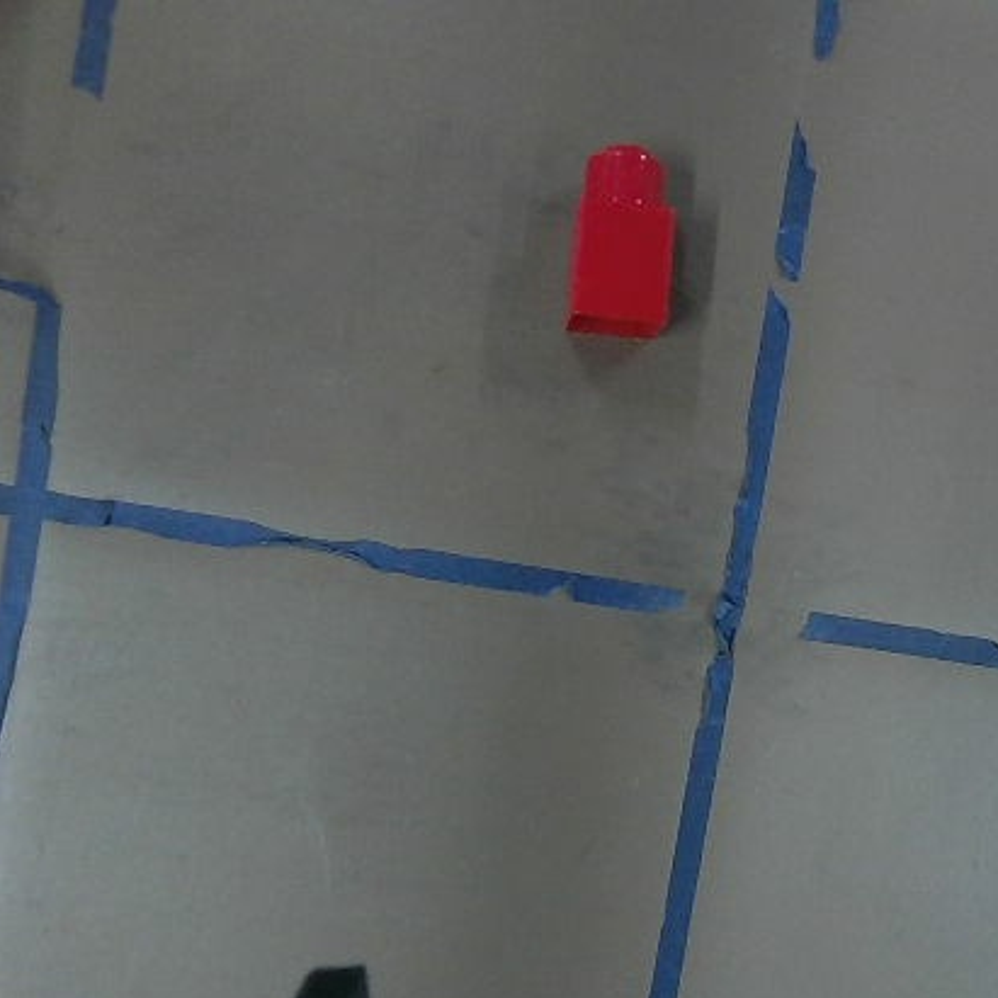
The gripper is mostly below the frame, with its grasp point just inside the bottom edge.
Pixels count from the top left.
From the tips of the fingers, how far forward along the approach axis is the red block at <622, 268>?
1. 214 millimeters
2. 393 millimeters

1

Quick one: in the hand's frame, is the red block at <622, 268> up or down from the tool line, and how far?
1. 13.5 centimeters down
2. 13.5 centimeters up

2

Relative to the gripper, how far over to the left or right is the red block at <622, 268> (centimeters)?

1.3 centimeters to the left

